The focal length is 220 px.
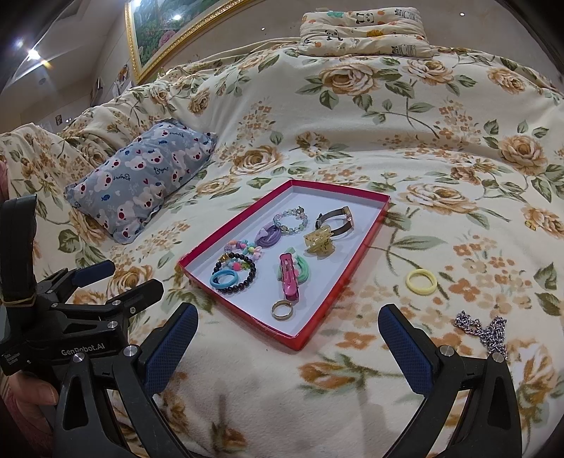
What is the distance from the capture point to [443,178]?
37.5 centimetres

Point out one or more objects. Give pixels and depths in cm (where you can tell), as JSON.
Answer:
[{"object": "silver chain", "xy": [483, 329]}, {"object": "blue bear-print pillow", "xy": [140, 175], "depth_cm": 55.0}, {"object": "yellow ring", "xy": [421, 280]}, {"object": "red tray", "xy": [366, 237], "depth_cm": 26.3}, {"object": "pink clip", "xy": [289, 275], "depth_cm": 24.5}, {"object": "gold ring", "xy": [281, 310]}]

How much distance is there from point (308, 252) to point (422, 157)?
0.430 meters

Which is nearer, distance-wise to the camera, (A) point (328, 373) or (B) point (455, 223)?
(A) point (328, 373)

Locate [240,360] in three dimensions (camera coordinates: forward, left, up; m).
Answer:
(0.174, 0.041, -0.108)

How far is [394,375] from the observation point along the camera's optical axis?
0.130 m

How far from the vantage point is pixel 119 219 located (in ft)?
1.647

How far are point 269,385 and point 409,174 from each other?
18.85 inches

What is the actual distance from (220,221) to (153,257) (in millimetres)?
174

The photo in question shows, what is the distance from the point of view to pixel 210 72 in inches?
30.40

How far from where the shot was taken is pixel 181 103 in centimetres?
75.5

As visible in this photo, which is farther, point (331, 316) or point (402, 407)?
point (331, 316)

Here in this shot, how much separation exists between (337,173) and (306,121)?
0.228 m

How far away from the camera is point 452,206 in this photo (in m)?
0.295

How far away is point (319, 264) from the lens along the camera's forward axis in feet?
0.903

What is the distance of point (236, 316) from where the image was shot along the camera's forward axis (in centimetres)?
22.9

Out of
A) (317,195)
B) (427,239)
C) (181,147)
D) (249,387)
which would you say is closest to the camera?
(249,387)

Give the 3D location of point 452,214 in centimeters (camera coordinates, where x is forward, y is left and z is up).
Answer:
(28.0, -27.6, 4.5)
